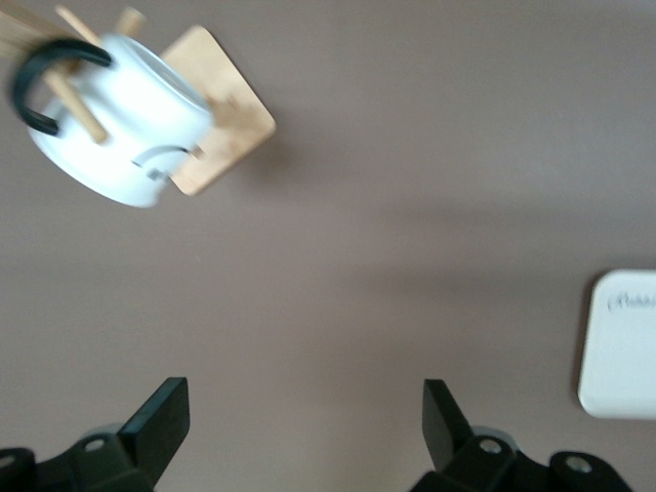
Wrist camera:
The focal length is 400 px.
If this image were split down the middle into two tiles, which tile would hold the black handle, right or left? Format: JSON
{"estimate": "left"}
Should a planner that only sees the right half of the picture be able to grasp the black handle? Format: JSON
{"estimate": "no"}
Panning which way, left or right, would carry the white cup out of view before it ever reaches the centre? Format: JSON
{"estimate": "right"}
